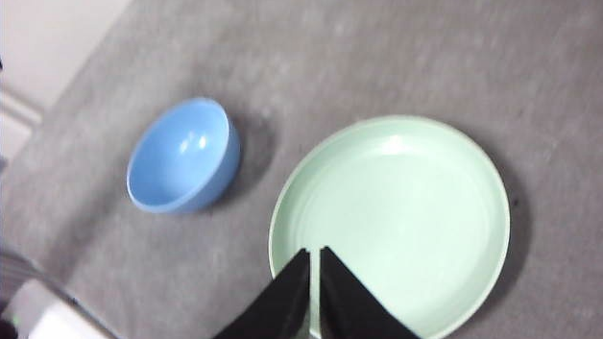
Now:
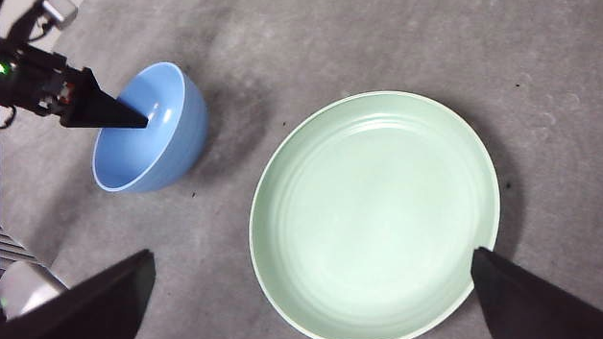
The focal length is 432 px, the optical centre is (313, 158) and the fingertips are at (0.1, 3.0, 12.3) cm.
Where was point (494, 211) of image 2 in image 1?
[504, 226]
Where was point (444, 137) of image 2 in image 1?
[454, 159]
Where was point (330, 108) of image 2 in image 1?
[346, 132]
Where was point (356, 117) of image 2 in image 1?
[371, 141]
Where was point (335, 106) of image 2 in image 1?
[351, 131]
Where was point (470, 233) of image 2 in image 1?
[481, 247]
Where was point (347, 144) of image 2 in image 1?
[361, 166]
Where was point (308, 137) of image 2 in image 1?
[324, 159]
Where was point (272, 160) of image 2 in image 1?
[290, 181]
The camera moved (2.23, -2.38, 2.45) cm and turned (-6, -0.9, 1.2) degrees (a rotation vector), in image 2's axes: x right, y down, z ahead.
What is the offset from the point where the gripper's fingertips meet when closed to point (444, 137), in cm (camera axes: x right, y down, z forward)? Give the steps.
In image 1: (454, 159)
Lens distortion: small
Corrected for the turn = (454, 159) rotated by (6, 0.9, -1.2) degrees = (462, 110)
Shift in y = 110 - 137 = -27 px
Pixels from centre = 110 - 158 = -48 px
Depth = (focal length * move down - pixels from centre * move ahead) / shift = (432 * (-2.38) - (-48) * 2.45) / (-27) = (-1028.16 - (-117.6)) / (-27) = -910.56 / (-27) = 33.7 cm
Right of the camera = (x - centre x) * depth / focal length = (444 - 313) * 33.7 / 432 = 10.2 cm
Down from the camera = (y - centre y) * depth / focal length = (137 - 158) * 33.7 / 432 = -1.6 cm
From the fingertips = (right, down, depth) - fingertips = (10.2, -1.6, 33.7) - (0.1, 3.0, 12.3) = (10.1, -4.6, 21.4) cm
Between the fingers? no
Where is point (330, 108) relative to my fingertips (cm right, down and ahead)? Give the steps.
In image 1: (346, 132)
Lens distortion: small
Corrected for the turn = (346, 132) rotated by (6, 0.9, -1.2) degrees = (352, 85)
Shift in y = 85 - 108 = -23 px
Pixels from centre = 85 - 158 = -73 px
Depth = (focal length * move down - pixels from centre * move ahead) / shift = (432 * (-2.38) - (-73) * 2.45) / (-23) = (-1028.16 - (-178.85)) / (-23) = -849.31 / (-23) = 36.9 cm
Right of the camera = (x - centre x) * depth / focal length = (330 - 313) * 36.9 / 432 = 1.5 cm
Down from the camera = (y - centre y) * depth / focal length = (108 - 158) * 36.9 / 432 = -4.3 cm
From the fingertips = (right, down, depth) - fingertips = (1.5, -4.3, 36.9) - (0.1, 3.0, 12.3) = (1.4, -7.3, 24.6) cm
Between the fingers? no
